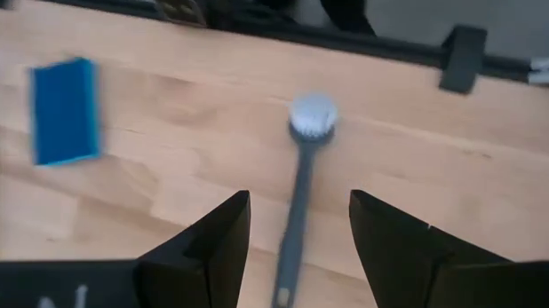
the camera and point <537, 118> more than 0.34 metres apart?
no
What's farther from the viewpoint: point <268, 68> or the dark grey brush seen at <298, 193>?
point <268, 68>
Checking: how far is the dark grey brush seen at <298, 193> from point <134, 193>? [m] Roughly is fine.
0.16 metres
Which has the larger distance to the camera, point <413, 116> or point <71, 109>?
point <71, 109>
What's the depth to point <134, 193>? [m] Roughly is fine.
0.28 metres
Need depth of point <403, 173> from the camera. [m] Roughly is fine.
0.25 metres
what's the real distance point <413, 116> to point <268, 68>
[m] Roughly is fine.
0.14 metres
